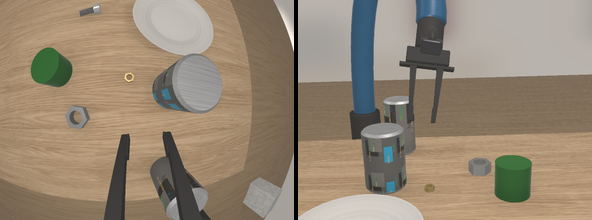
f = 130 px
Query: What's the camera's distance to the plate at (x=174, y=25)?
Result: Approx. 23.4 cm
Query: For the log: distance between the plate at (x=174, y=25) and the can at (x=189, y=85)?
Result: Approx. 19.1 cm
Query: Determine the distance from the cylinder at (x=51, y=68) to the nut at (x=131, y=75).
Result: Approx. 14.0 cm
Query: depth of the cylinder at (x=51, y=68)
Result: Approx. 14.9 cm
Query: Camera distance of the can at (x=189, y=85)?
Result: Approx. 13.2 cm
Query: Can you tell how far the nut at (x=131, y=75) is from the camera?
Result: Approx. 22.1 cm
Query: need distance the bolt at (x=91, y=10) to the point at (x=101, y=218)
Result: Approx. 149.8 cm
Query: Please tell me the depth of the bolt at (x=91, y=10) as seen from the camera.
Result: Approx. 18.7 cm
